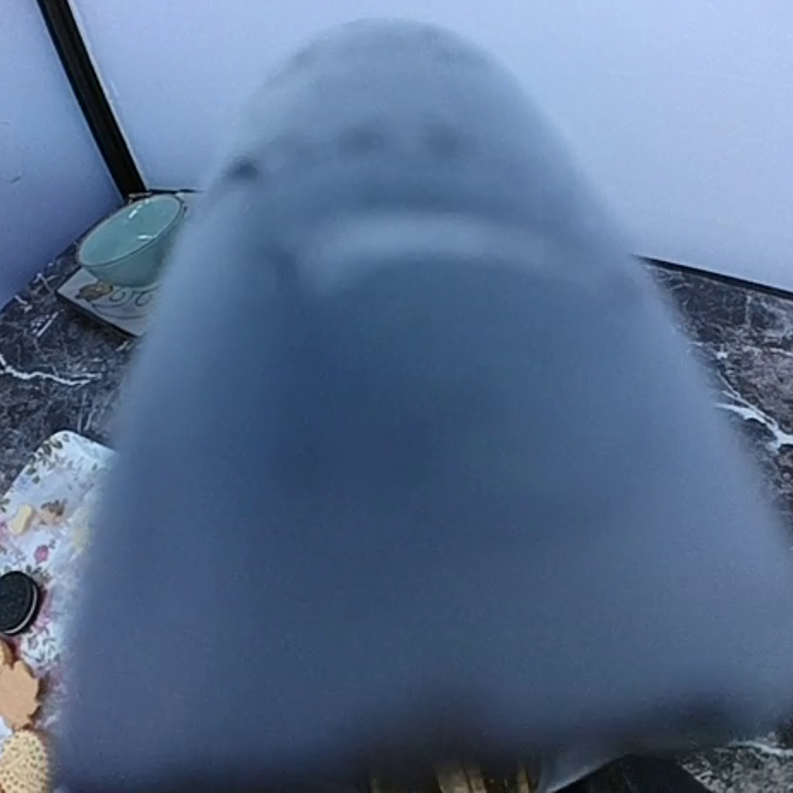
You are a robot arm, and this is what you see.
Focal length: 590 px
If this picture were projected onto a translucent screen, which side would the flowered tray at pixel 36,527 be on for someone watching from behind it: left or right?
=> Right.
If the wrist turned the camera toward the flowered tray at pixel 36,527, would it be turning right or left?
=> Left.
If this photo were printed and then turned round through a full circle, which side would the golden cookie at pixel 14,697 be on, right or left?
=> Left.
